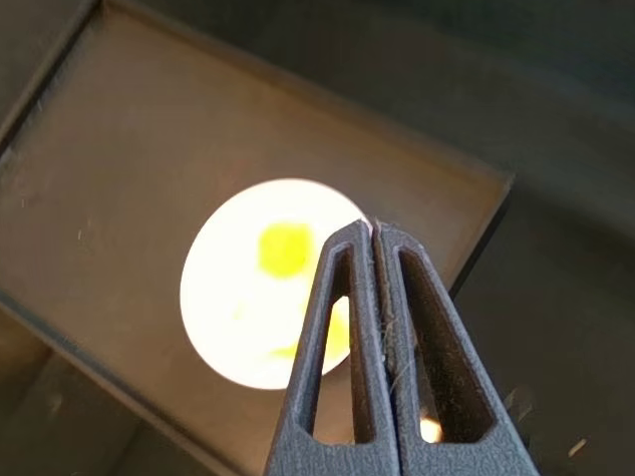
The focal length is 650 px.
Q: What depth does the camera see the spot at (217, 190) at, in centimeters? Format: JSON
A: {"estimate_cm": 46.0}
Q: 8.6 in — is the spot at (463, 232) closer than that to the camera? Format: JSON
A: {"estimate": false}
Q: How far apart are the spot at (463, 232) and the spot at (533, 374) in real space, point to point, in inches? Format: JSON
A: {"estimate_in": 3.7}
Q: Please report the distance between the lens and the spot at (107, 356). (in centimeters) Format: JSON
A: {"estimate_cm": 44.7}
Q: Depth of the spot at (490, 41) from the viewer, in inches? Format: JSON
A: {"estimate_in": 17.6}
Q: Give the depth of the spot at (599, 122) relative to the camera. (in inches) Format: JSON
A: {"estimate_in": 16.2}
